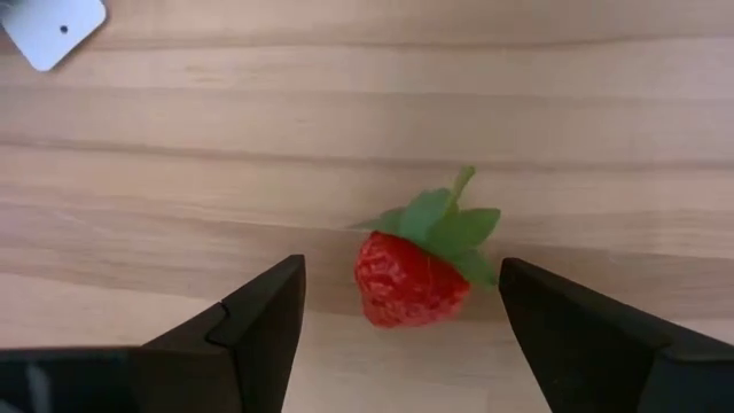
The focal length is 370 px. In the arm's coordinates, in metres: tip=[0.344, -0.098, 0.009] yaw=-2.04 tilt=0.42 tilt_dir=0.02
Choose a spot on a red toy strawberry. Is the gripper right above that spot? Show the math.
Red toy strawberry: at (421, 262)
Where the gripper would land: (400, 273)
Offset right in the picture ~ 0.007 m
Offset up in the picture ~ 0.006 m
Picture right, in the arm's axes = (cos(yaw), sin(yaw)) = (cos(-2.04), sin(-2.04)) = (-0.452, -0.892)
Picture up, in the arm's axes = (-sin(yaw), cos(yaw)) = (0.892, -0.452)
Move = offset right * picture right + offset up * picture up = 0.007 * (-0.452, -0.892) + 0.006 * (0.892, -0.452) = (0.002, -0.009) m
New position = tip + move = (0.344, -0.098) + (0.002, -0.009) = (0.346, -0.107) m
Length of the move = sqrt(0.002**2 + (-0.009)**2) = 0.009 m
Lined up (within 0.02 m)? 0.009 < 0.02, so yes
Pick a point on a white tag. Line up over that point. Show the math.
White tag: at (47, 24)
Where the gripper would land: (400, 273)
Offset right in the picture ~ -0.135 m
Offset up in the picture ~ 0.090 m
Picture right, in the arm's axes = (cos(yaw), sin(yaw)) = (cos(-2.04), sin(-2.04)) = (-0.452, -0.892)
Picture up, in the arm's axes = (-sin(yaw), cos(yaw)) = (0.892, -0.452)
Move = offset right * picture right + offset up * picture up = -0.135 * (-0.452, -0.892) + 0.090 * (0.892, -0.452) = (0.141, 0.080) m
New position = tip + move = (0.344, -0.098) + (0.141, 0.080) = (0.485, -0.018) m
Length of the move = sqrt(0.141**2 + 0.080**2) = 0.162 m
Lined up before the move (within 0.02 m)? 0.162 >= 0.02, so no
